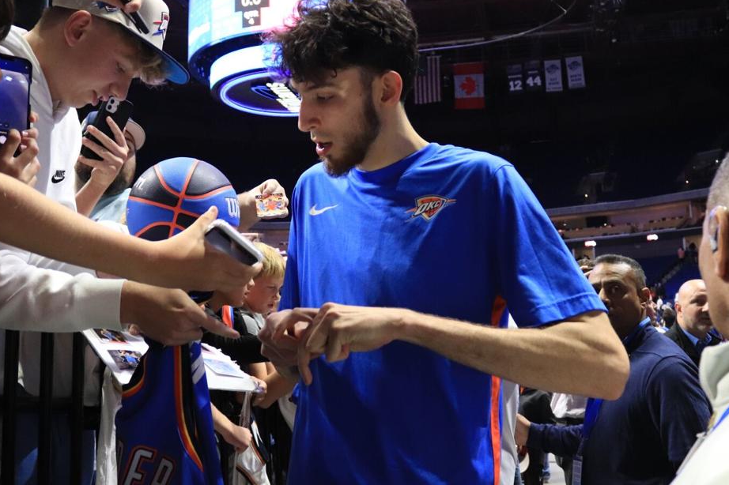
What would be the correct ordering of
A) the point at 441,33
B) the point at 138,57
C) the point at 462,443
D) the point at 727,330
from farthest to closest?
the point at 441,33, the point at 138,57, the point at 462,443, the point at 727,330

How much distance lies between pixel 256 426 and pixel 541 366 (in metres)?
1.96

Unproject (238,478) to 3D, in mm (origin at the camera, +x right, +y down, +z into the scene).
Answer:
(-465, 871, 2818)

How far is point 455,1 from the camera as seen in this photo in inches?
728

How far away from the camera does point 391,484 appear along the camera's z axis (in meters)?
1.66

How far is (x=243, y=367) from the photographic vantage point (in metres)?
3.57

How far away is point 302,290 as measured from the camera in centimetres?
205

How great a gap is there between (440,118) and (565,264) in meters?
26.1

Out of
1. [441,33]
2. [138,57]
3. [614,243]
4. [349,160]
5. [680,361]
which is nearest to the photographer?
[349,160]

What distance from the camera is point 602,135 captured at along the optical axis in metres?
27.3

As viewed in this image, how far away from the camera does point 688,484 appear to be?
87 cm

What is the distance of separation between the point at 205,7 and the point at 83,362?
7580 millimetres

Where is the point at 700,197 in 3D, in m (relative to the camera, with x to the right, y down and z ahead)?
(10.55, -1.40, 23.92)

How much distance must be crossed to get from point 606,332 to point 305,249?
806 millimetres

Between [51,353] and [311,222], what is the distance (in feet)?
2.77

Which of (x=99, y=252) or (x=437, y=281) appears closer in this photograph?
(x=99, y=252)

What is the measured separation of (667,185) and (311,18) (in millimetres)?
26410

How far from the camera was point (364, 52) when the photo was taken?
201 cm

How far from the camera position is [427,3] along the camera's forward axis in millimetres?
18583

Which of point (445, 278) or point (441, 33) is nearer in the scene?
point (445, 278)

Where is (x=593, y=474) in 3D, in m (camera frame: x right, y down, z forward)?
(1.12, 1.13, 3.70)

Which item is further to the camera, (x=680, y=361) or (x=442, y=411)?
(x=680, y=361)

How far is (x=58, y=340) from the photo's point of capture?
2.32m
